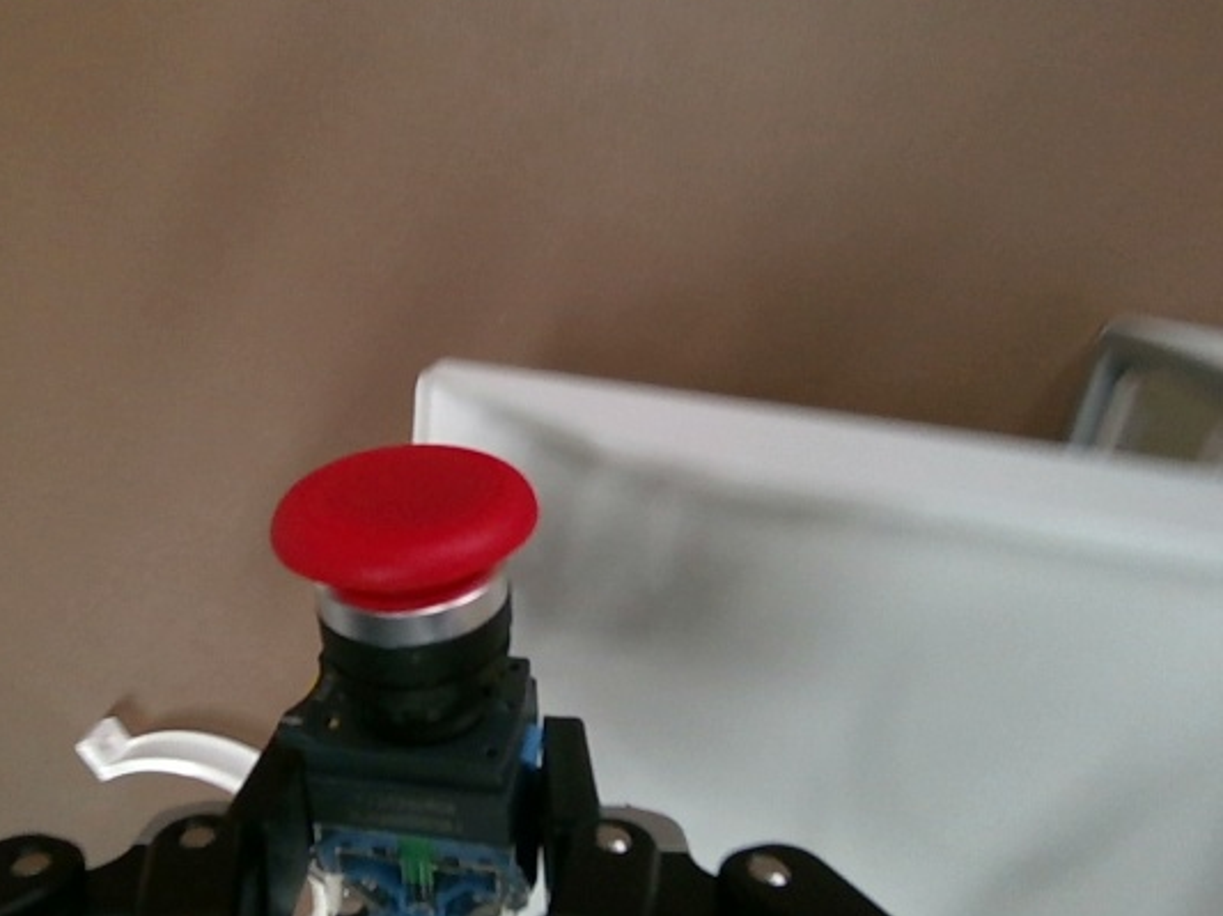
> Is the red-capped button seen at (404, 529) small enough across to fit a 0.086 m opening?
yes
